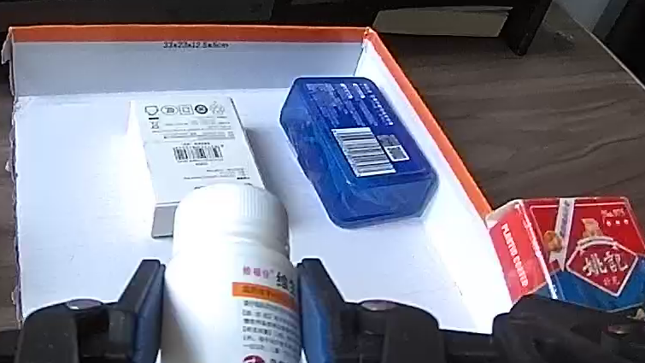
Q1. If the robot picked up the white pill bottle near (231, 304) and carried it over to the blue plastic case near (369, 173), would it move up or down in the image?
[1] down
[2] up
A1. [2]

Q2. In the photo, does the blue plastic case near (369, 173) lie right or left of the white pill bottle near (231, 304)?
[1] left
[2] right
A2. [2]

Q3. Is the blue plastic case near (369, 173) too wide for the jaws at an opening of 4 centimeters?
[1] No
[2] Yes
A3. [2]

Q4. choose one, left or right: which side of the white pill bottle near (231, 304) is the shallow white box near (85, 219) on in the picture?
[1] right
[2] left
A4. [2]

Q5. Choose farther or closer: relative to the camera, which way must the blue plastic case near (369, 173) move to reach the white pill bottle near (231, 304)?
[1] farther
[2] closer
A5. [2]

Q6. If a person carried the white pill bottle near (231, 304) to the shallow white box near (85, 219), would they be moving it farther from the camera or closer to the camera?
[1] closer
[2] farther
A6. [2]

